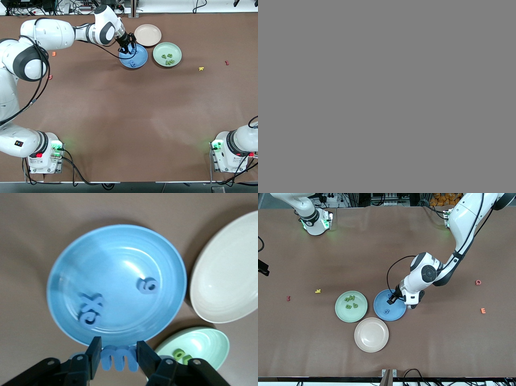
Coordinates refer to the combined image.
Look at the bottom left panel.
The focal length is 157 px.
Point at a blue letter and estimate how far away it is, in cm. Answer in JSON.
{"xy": [119, 357], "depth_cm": 14.5}
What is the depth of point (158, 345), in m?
0.325
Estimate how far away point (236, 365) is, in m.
0.449
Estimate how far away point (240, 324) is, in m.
0.361
